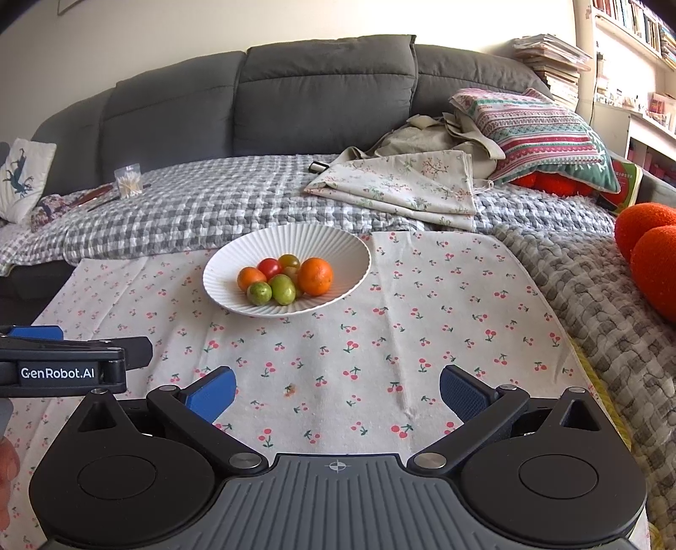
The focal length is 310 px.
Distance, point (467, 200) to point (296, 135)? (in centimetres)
They're about 59.4 centimetres apart.
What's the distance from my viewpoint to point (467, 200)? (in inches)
Approximately 20.2 inches.
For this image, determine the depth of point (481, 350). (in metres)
0.304 metres, roughly.
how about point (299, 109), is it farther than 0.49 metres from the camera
Yep
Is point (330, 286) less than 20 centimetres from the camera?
Nope
